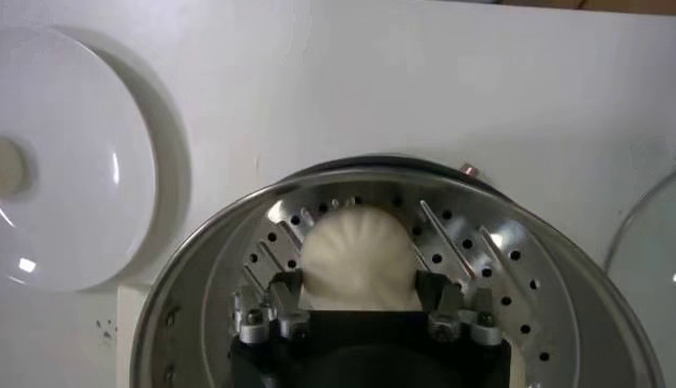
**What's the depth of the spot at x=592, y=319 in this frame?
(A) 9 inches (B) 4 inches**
(A)

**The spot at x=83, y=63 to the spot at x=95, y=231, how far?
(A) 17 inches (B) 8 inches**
(B)

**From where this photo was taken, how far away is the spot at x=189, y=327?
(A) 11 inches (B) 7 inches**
(A)

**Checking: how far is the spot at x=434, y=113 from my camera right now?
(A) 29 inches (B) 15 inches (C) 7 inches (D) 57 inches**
(B)

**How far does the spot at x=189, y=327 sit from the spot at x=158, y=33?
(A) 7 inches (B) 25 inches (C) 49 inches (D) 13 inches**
(D)

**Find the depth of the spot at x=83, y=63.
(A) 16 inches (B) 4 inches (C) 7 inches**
(A)

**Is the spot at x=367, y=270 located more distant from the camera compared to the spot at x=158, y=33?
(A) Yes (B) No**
(B)

